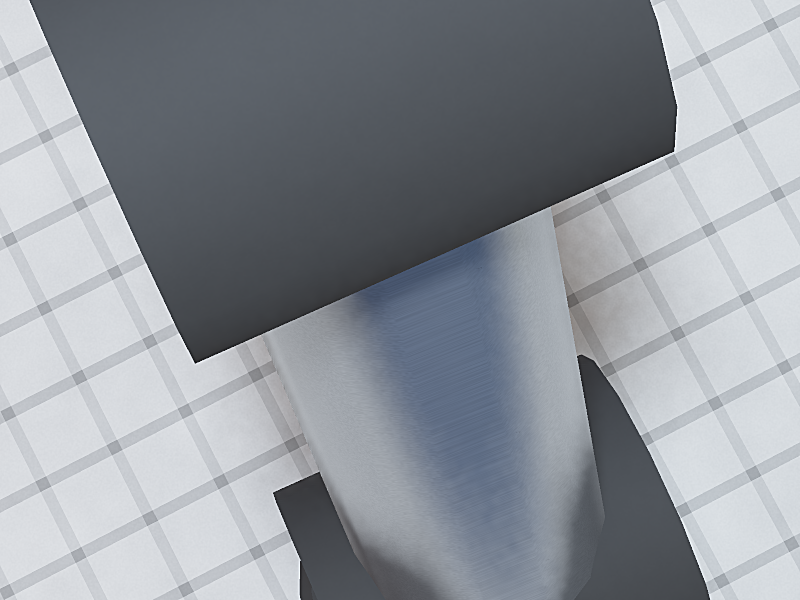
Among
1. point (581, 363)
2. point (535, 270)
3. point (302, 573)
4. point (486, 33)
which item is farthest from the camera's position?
point (302, 573)

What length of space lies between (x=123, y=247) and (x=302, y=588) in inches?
5.32

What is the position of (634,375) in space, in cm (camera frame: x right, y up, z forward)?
(7.9, -2.5, 80.5)

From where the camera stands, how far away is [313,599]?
0.758 m

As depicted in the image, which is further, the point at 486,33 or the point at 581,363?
the point at 581,363

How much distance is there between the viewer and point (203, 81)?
0.390 metres

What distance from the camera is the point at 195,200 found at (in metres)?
0.394

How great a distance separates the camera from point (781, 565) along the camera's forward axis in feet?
2.609

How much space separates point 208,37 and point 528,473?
18.2 centimetres

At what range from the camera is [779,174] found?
2.675ft

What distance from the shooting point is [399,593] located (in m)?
0.604

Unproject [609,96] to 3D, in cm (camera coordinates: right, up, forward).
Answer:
(3.6, 3.5, 40.7)

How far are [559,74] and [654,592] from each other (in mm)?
255

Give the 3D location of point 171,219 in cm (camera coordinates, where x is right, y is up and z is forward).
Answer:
(-3.8, 1.3, 39.4)

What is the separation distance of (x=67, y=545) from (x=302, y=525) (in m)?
0.185

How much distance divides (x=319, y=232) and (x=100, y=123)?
4.2 centimetres

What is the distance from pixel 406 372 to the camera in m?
0.480

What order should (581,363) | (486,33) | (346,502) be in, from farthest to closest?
1. (581,363)
2. (346,502)
3. (486,33)

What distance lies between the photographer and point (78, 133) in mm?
816

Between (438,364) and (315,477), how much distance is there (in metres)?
0.184

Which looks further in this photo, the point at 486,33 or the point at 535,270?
the point at 535,270

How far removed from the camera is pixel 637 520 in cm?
62.1
